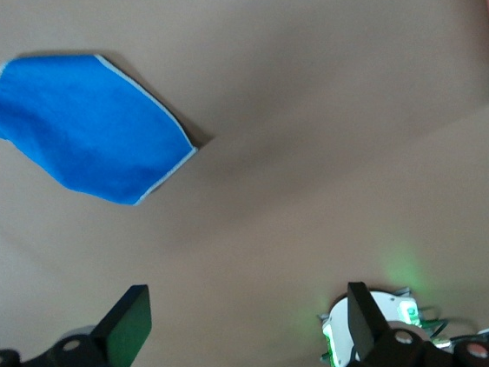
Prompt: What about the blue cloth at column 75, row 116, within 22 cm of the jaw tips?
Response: nope

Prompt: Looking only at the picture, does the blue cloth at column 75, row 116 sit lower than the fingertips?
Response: nope

